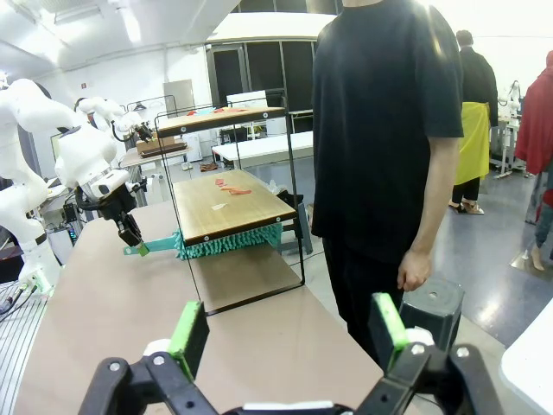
1. Tell me the distance between the spot at pixel (293, 77) and the black shirt located at (389, 130).
Roughly 7267 mm.
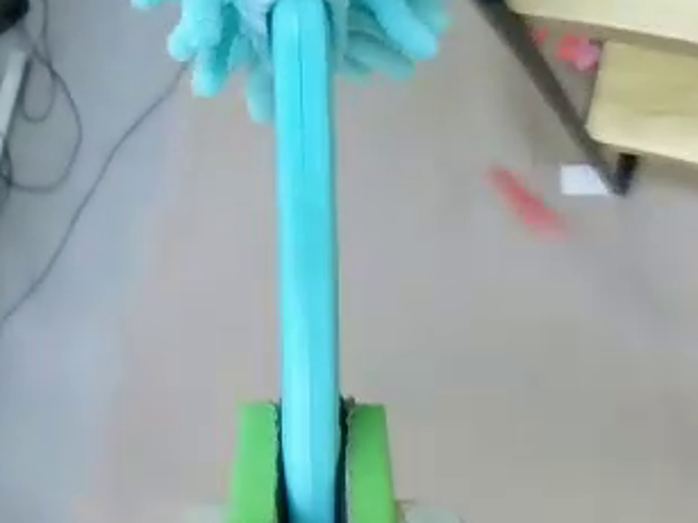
2. Tell me the distance between the spot at pixel (351, 44) and the spot at pixel (574, 228).
Roughly 440 mm.
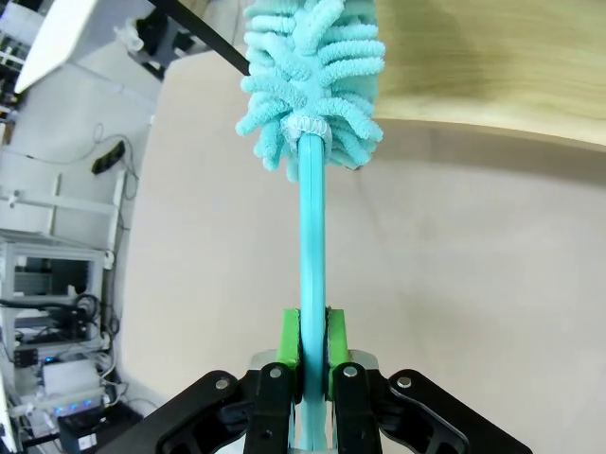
3. Tell me the distance between the spot at pixel (84, 325) and the teal fluffy duster located at (313, 66).
Roughly 2051 mm.
